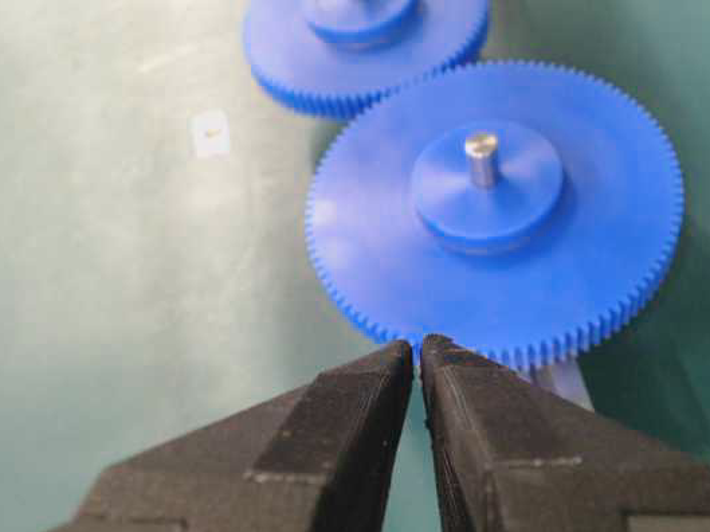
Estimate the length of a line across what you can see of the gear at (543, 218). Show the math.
Real span ≈ 14.9 cm
Edge pixels: (315, 174), (675, 244)
Span in pixels = √((675 − 315)² + (244 − 174)²) = 367 px
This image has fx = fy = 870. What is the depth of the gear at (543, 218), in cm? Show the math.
Distance = focal length × real span ÷ span in pixels = 870 × 14.9 ÷ 367 = 35.3 cm
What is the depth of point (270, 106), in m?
0.472
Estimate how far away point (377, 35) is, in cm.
40.1
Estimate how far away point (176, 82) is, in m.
0.494
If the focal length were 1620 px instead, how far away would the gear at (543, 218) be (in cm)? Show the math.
Distance = focal length × real span ÷ span in pixels = 1620 × 14.9 ÷ 367 = 65.8 cm
